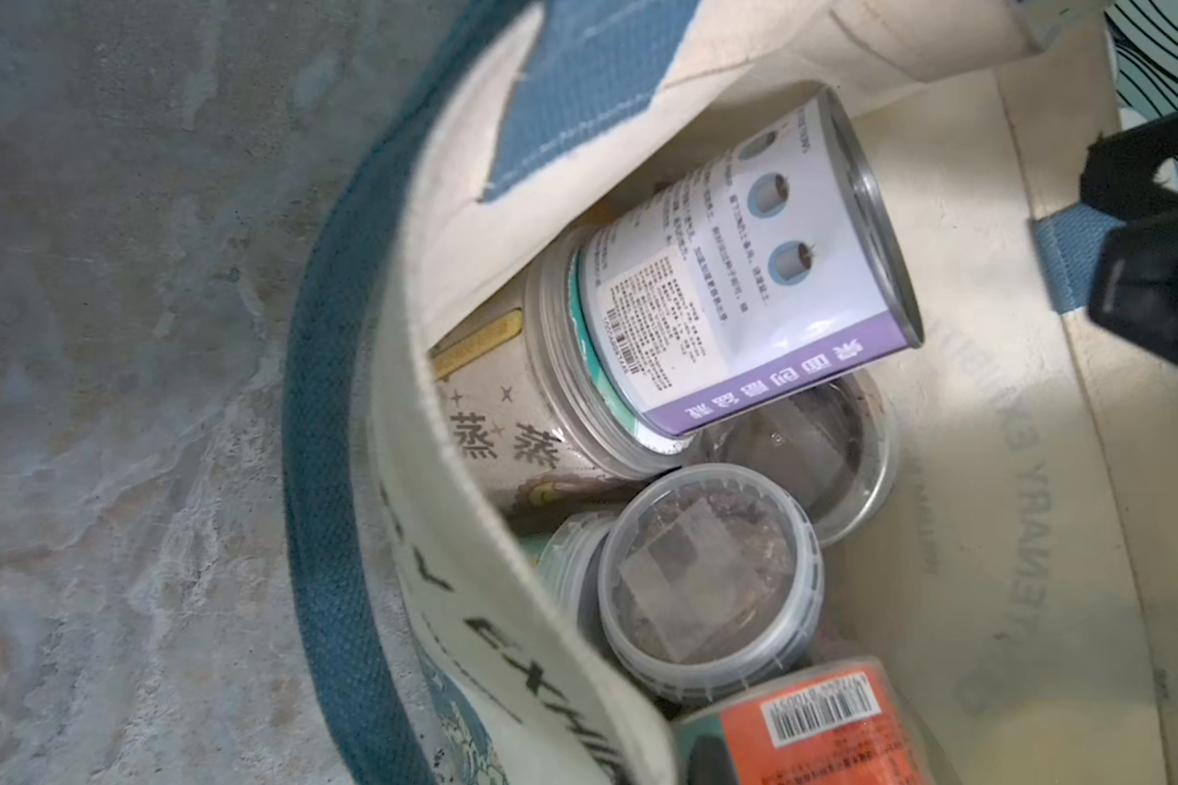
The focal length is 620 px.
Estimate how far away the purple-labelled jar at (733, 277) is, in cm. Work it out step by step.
Physical span: about 6.5 cm
Edge pixels: (691, 173), (782, 396)
Apparent span = sqrt((782 - 691)^2 + (396 - 173)^2) = 241 px
Depth = focal length * physical span / apparent span = 620 * 6.5 / 241 = 16.7 cm
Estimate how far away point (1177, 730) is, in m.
0.20
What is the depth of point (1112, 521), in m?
0.23
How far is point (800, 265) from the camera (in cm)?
16.2
